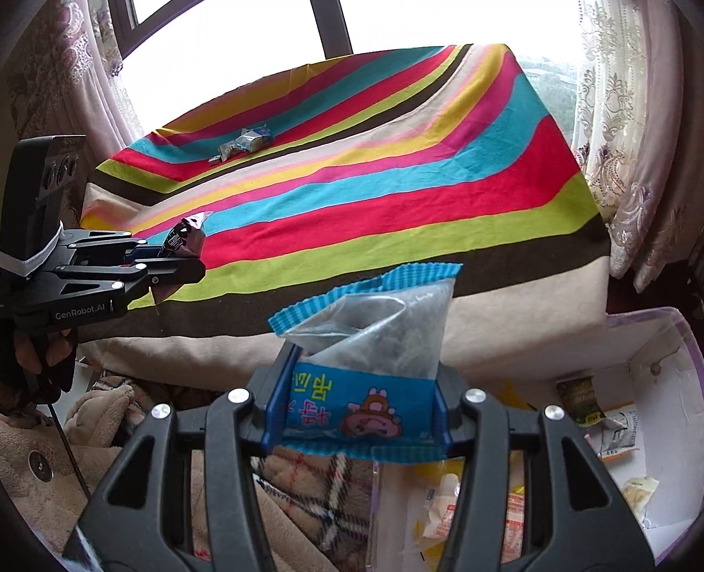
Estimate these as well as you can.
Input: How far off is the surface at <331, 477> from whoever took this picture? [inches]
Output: The surface at <331, 477> sits about 6.0 in away.
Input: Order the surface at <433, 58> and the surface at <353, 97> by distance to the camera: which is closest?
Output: The surface at <433, 58>, I think.
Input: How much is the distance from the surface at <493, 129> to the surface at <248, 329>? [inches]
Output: Approximately 13.7 in.
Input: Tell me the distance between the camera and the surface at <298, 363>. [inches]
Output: Its depth is about 3.7 in.
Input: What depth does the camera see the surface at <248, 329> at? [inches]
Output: 7.5 in from the camera.
